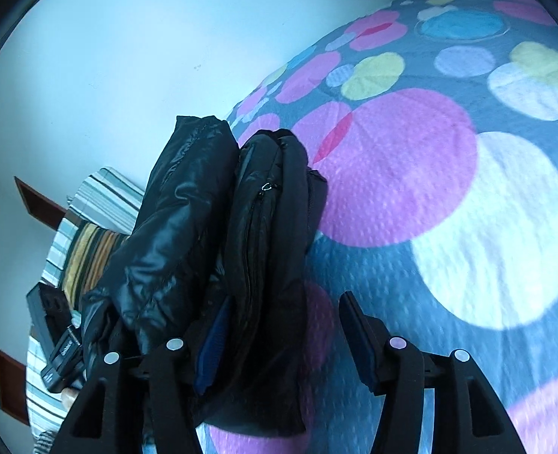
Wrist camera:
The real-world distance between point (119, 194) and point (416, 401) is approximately one hundred thirty-two centimetres.
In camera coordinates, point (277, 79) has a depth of fifty-one centimetres.
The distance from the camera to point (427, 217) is twelve centimetres.
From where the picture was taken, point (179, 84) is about sixty-four centimetres away.
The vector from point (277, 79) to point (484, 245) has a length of fifty-eight centimetres.
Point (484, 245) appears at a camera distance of nine centimetres.
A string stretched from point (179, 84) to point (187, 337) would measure eighty-four centimetres.
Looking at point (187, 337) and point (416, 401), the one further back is point (187, 337).
